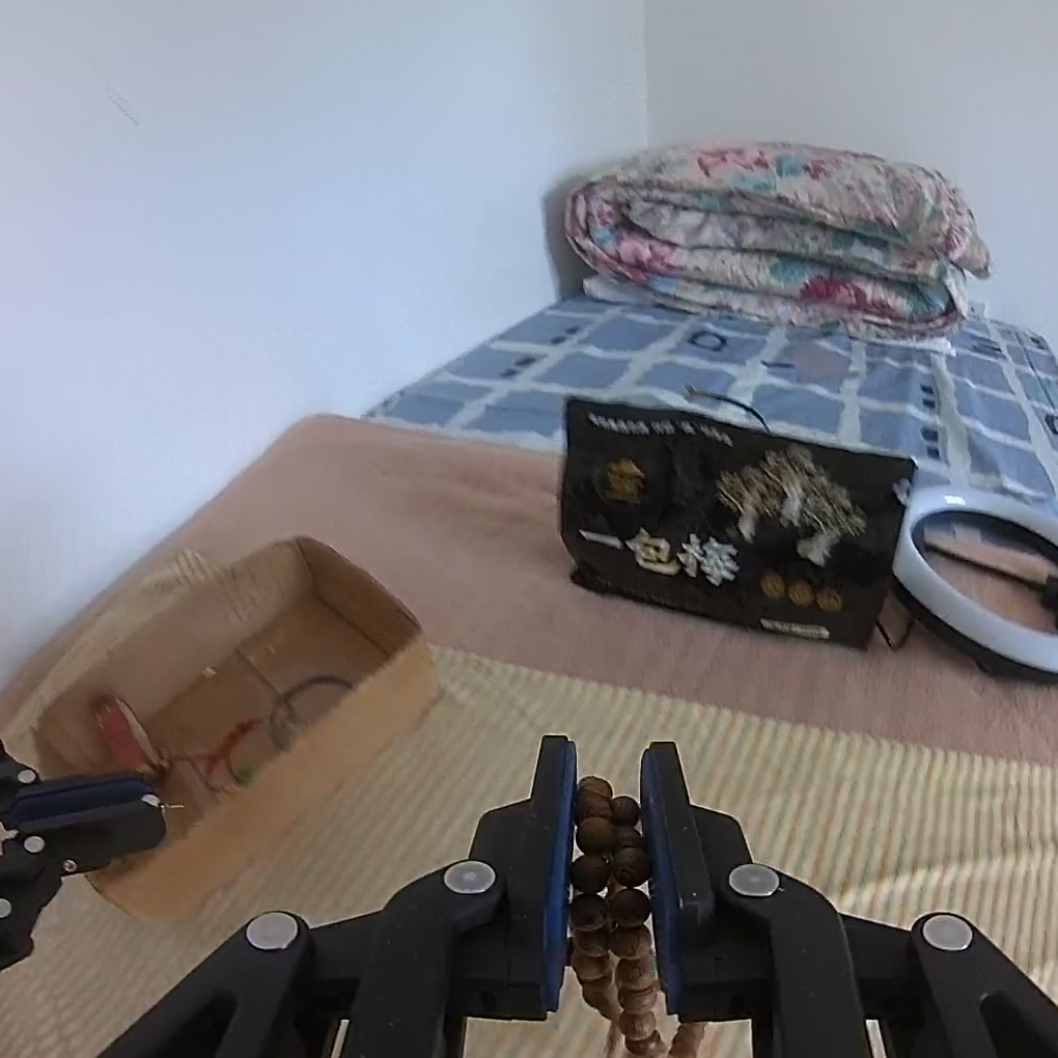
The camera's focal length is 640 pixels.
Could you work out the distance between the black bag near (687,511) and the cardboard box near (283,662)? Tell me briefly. Approximately 303 mm.
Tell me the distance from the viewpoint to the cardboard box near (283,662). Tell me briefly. Maybe 419 mm.
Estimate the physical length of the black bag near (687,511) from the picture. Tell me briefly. I'd put the black bag near (687,511) at 230 mm.
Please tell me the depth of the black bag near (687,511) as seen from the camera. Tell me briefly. That's 422 mm.
